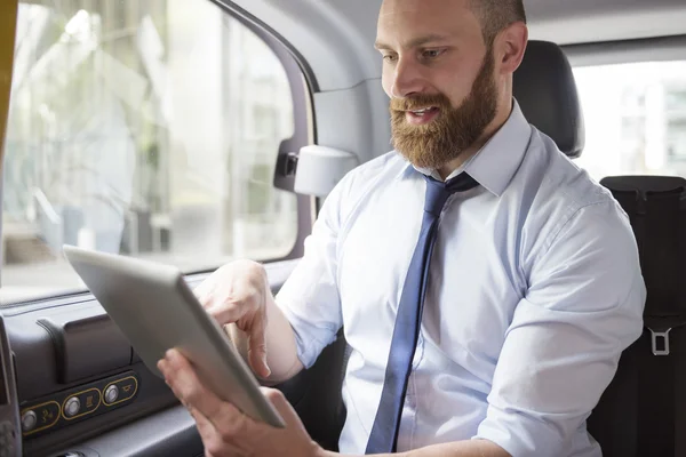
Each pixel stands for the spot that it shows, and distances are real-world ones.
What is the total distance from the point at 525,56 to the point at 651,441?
875 millimetres

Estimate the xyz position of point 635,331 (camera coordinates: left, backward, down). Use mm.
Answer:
(-539, -1391, 191)

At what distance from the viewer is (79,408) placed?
149 cm

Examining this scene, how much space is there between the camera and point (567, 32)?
2125 millimetres

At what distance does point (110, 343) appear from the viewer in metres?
1.55

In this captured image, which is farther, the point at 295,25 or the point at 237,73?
the point at 237,73

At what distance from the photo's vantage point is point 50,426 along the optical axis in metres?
1.42

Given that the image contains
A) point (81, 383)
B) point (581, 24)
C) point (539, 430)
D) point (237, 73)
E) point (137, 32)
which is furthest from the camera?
point (237, 73)

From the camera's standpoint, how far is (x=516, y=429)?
1266mm

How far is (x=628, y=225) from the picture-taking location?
142cm

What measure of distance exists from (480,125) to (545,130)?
0.27 metres

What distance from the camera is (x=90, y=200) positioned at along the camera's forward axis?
270 centimetres

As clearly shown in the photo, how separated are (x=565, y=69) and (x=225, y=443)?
1140mm

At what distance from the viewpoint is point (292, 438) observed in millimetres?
1091

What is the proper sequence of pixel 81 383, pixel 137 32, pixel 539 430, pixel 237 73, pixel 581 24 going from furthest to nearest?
1. pixel 237 73
2. pixel 137 32
3. pixel 581 24
4. pixel 81 383
5. pixel 539 430

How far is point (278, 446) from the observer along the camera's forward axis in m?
1.08

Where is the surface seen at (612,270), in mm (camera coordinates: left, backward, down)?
(-473, -1322, 73)

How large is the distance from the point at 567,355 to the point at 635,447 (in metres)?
0.45

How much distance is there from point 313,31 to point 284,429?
1.36 m

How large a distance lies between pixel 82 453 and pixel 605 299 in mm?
1008

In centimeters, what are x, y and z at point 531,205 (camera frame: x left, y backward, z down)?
(-36, -144, -4)

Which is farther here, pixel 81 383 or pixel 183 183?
pixel 183 183

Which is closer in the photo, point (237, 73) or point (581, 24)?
point (581, 24)
